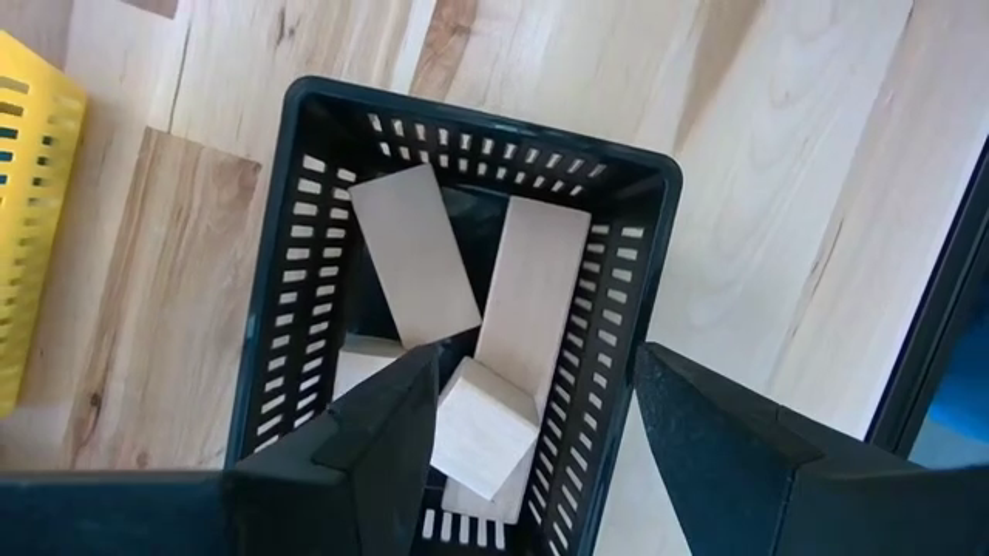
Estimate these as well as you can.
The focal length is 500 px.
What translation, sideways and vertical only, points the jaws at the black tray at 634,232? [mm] 32 mm right and 17 mm up.
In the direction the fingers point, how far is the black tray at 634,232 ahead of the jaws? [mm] 56 mm.
